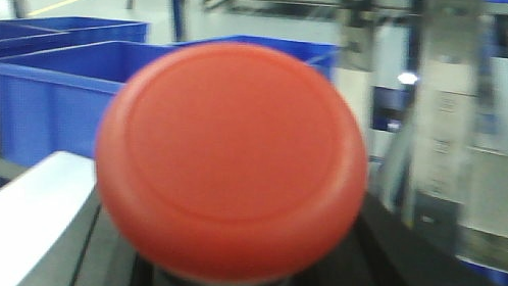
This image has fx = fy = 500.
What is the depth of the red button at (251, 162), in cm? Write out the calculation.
True span ≈ 4.0 cm
Endpoints: (97, 162), (366, 162)
Apparent span = 366 − 97 = 269 px
Distance from the camera = focal length × true span ÷ apparent span = 500 × 4.0 ÷ 269 = 7.4 cm
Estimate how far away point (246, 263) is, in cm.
6.7
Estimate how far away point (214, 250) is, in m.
0.067
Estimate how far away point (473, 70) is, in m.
0.503
